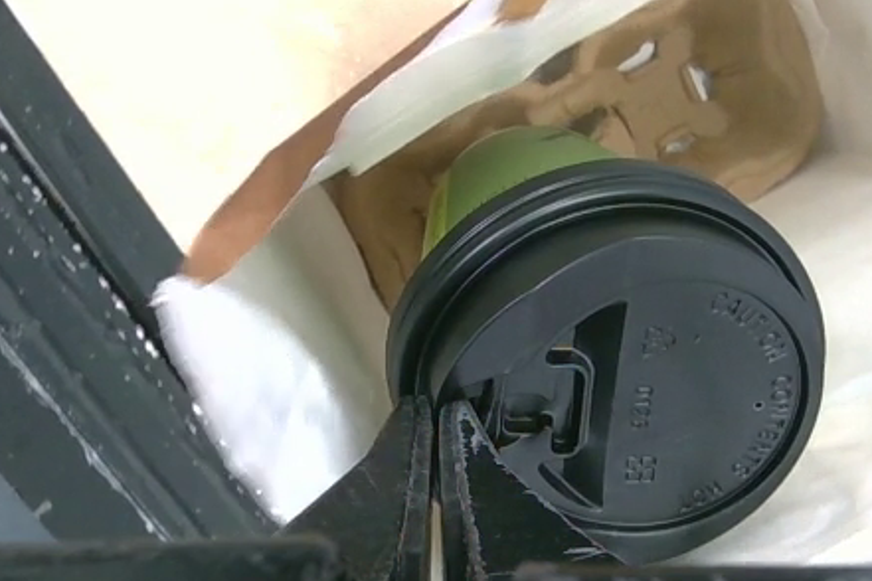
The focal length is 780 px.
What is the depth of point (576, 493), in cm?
15.2
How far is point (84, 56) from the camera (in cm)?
36.7
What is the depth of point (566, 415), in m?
0.14
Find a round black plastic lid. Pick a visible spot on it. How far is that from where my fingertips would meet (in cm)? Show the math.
Where the fingertips would meet: pixel (437, 414), depth ≈ 14.9 cm
Round black plastic lid: pixel (623, 323), depth ≈ 13.8 cm
Forward = object depth - fingertip depth = 13.8 - 14.9 = -1.1 cm
Right of the fingertips ≈ 3.3 cm
Down from the fingertips ≈ -1.7 cm
Straight-line distance = √(forward² + right² + down²) = √((-1.1)² + 3.3² + (-1.7)²) = 3.9 cm
